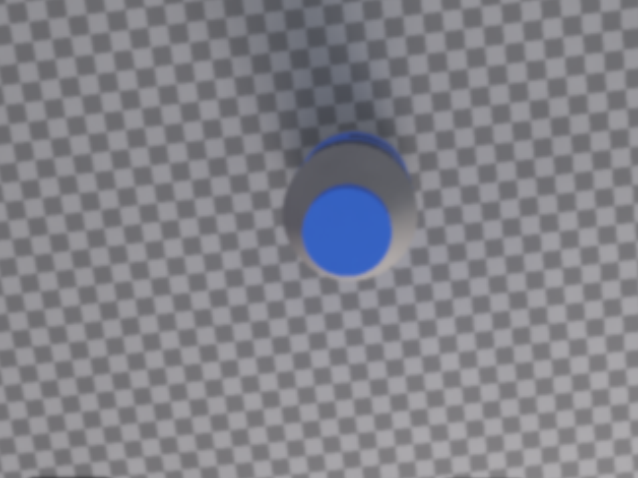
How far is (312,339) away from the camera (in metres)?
0.488

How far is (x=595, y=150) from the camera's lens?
1.525 feet

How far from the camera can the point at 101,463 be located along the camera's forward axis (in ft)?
1.655

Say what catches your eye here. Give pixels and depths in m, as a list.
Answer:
- bottle [351,211]: 0.334 m

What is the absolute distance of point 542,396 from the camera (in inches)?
19.15

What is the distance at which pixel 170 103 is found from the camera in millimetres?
472

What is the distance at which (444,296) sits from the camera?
0.481 metres

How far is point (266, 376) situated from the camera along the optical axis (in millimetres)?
492

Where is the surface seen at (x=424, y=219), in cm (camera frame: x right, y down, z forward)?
(5.0, -0.9, 47.5)

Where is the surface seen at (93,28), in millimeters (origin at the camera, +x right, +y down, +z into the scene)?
(-103, -96, 468)

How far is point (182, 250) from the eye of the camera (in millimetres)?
484
